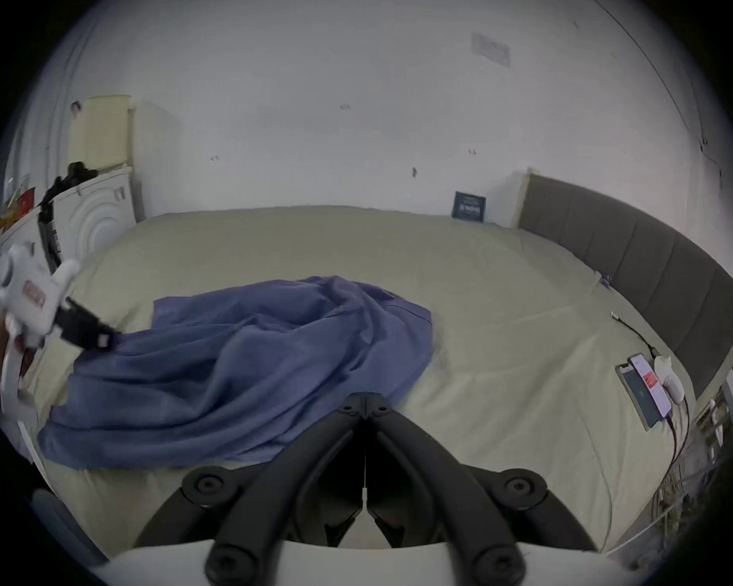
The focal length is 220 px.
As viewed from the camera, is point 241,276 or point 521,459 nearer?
point 521,459

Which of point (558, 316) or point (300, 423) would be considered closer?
point (300, 423)

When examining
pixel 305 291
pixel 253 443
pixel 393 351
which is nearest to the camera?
pixel 253 443

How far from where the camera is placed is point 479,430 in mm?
169

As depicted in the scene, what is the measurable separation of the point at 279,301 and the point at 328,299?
0.054 m

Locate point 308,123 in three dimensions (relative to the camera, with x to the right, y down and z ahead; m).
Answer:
(-0.248, -0.723, 0.763)

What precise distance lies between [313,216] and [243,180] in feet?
1.716

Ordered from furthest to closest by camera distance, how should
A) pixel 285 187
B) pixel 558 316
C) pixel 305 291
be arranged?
pixel 285 187 > pixel 558 316 > pixel 305 291

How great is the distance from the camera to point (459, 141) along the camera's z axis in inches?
32.35

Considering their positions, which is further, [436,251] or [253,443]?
[436,251]

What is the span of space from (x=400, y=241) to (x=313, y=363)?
40.6cm

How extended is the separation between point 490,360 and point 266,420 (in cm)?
24.6

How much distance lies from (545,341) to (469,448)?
0.213 metres

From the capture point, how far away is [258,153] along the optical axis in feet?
2.655

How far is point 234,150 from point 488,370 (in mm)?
1198

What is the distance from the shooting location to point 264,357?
6.53 inches

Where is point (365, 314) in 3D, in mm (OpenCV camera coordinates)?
(-1, 21, 215)

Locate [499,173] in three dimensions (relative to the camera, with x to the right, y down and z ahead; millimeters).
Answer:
(659, -600, 894)

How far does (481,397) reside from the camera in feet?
0.650

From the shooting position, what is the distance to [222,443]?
0.124 metres

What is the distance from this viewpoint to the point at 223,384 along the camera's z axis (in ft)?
0.496

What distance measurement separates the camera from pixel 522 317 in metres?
0.302

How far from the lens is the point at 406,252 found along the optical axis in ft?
1.519
